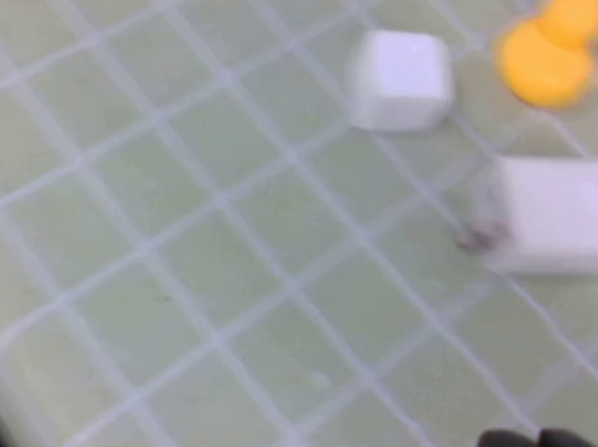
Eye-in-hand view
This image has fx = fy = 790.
the white cube @ [399, 82] width estimate (millimeters): 47
lens-to-yellow duck distance (millimeters): 365
